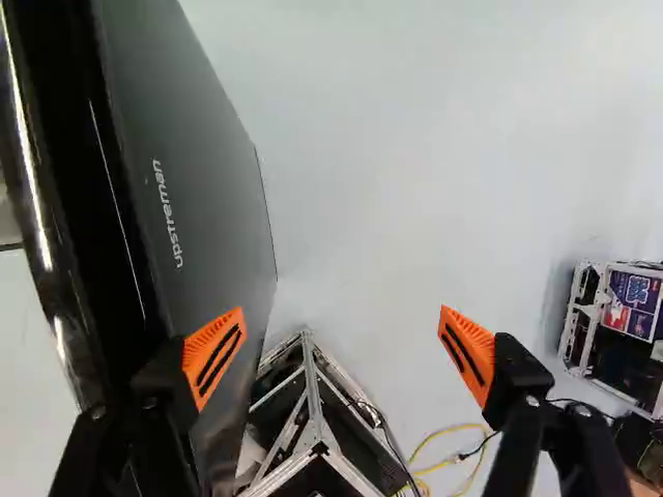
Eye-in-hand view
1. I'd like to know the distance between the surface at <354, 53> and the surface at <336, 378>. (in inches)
Around 46.3 inches, point to point.
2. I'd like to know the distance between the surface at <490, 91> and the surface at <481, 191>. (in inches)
Around 15.1 inches, point to point.
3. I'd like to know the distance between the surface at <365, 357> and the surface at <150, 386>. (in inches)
Around 40.1 inches, point to point.
